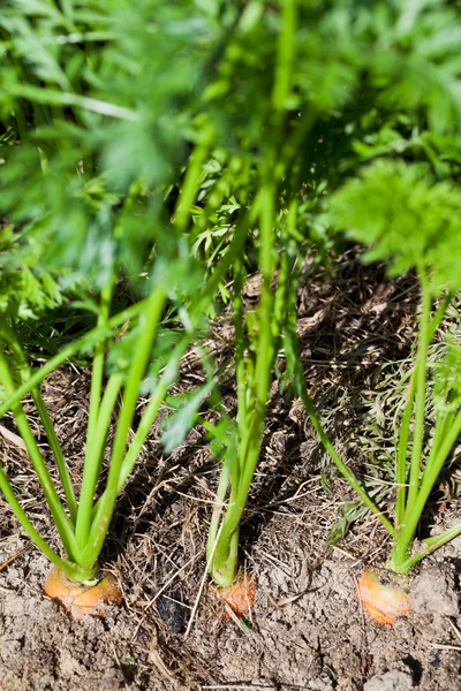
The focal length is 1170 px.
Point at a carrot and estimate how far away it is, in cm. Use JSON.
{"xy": [82, 594], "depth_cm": 54.9}
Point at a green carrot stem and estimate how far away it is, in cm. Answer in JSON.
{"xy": [259, 407], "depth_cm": 47.4}
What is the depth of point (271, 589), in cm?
57.2
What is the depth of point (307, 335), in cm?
64.2
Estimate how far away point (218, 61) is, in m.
0.381
